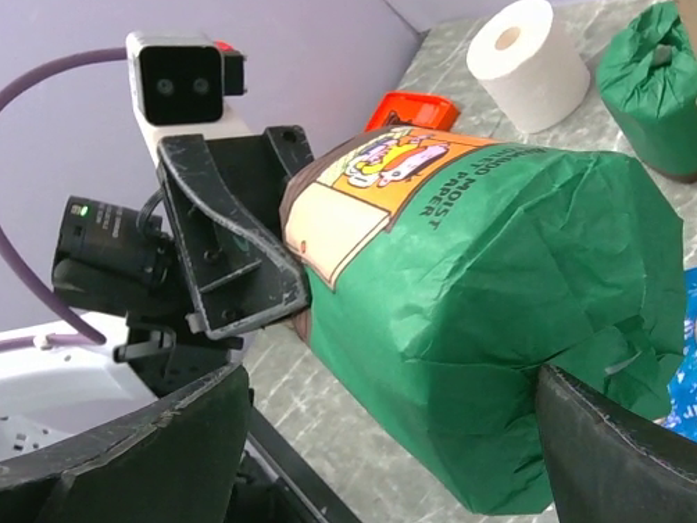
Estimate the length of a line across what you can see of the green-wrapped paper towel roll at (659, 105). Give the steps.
Physical size ~ 14.9 cm
Endpoints: (629, 26), (688, 181)
Apparent size = sqrt((688 - 629)**2 + (181 - 26)**2) = 166 px
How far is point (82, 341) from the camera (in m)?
0.385
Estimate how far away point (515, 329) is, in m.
0.138
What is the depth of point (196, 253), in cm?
26.1
